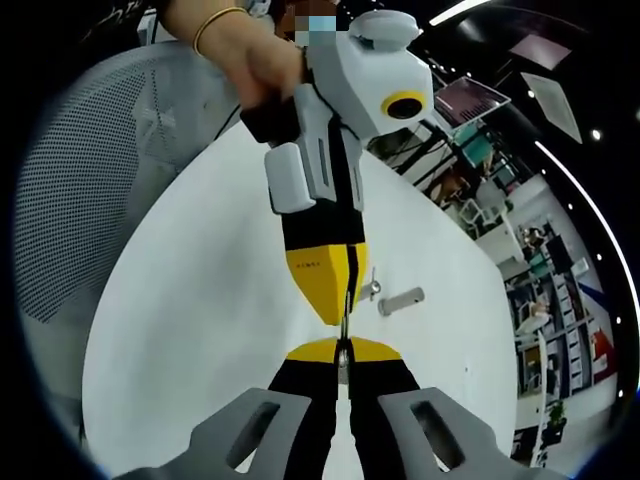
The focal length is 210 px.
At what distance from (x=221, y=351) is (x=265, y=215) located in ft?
0.540

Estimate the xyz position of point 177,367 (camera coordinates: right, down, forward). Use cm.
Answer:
(-13.4, 10.6, 12.2)

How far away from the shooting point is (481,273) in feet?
1.990

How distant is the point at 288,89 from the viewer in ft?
0.296

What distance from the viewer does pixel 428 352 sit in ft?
0.955

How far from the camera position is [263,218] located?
0.812 feet

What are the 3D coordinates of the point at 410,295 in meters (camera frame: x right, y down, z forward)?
(0.095, 0.062, 0.244)

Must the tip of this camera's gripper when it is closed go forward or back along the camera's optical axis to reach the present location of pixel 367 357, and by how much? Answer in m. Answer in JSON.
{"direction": "back", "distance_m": 0.040}

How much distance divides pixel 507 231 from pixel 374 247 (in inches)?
135.97

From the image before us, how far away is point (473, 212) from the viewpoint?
2.102 metres

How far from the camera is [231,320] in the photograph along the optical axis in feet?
0.567

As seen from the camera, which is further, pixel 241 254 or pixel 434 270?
pixel 434 270

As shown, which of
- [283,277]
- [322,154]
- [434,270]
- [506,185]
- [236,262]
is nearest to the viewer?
[322,154]

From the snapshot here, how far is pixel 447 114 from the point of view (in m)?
0.502

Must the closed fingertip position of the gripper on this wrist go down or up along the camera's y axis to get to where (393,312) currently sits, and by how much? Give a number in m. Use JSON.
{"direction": "down", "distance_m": 0.037}

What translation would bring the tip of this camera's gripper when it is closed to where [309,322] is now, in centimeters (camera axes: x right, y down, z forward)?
(-3.0, 2.2, 9.1)

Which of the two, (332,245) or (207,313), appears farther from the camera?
(207,313)

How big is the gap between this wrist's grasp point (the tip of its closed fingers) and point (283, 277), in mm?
119

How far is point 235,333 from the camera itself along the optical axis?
6.67 inches

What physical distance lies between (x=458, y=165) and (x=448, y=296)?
6.371ft

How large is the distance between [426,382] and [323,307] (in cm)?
27.8

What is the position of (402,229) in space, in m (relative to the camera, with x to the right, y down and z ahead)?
(0.140, -0.031, 0.412)

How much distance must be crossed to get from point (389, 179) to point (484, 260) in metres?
0.560

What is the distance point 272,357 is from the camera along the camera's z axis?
0.177 metres

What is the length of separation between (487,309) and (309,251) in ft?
2.222

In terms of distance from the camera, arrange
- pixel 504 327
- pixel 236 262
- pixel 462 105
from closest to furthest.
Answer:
pixel 236 262 → pixel 462 105 → pixel 504 327

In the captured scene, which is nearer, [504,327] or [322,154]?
[322,154]
